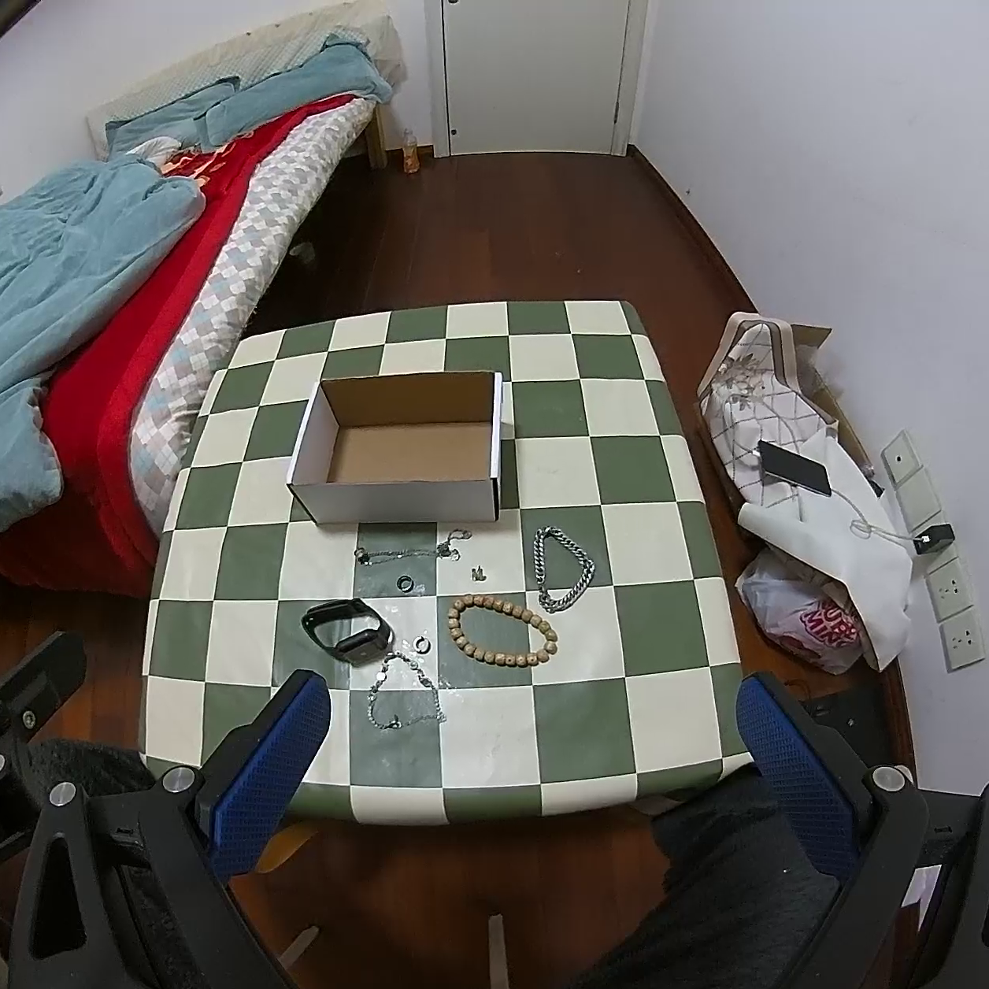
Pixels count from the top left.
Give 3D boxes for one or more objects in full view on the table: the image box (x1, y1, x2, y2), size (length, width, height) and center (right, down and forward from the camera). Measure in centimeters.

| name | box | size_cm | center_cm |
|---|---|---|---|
| white cardboard box | [287, 371, 502, 524] | [18.9, 13.7, 6.9] | [-9.0, -4.4, 44.8] |

